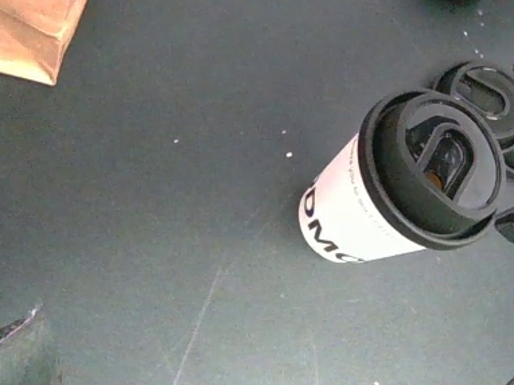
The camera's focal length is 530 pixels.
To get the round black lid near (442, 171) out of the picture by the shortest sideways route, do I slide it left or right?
right
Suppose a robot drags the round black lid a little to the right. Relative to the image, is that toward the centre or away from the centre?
away from the centre
